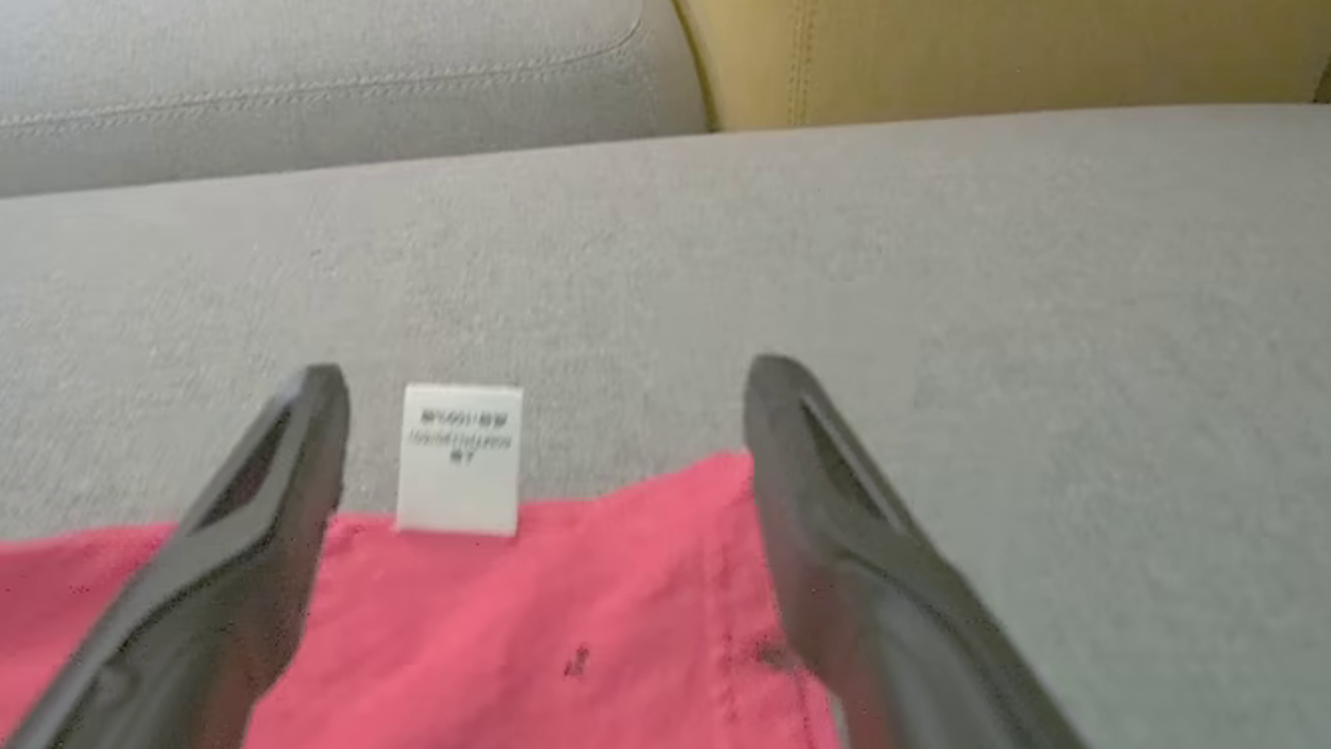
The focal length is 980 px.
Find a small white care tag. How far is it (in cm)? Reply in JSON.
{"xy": [461, 460], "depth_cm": 21.3}
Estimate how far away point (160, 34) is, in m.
0.574
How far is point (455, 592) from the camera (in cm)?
20.4
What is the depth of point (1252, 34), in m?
0.479
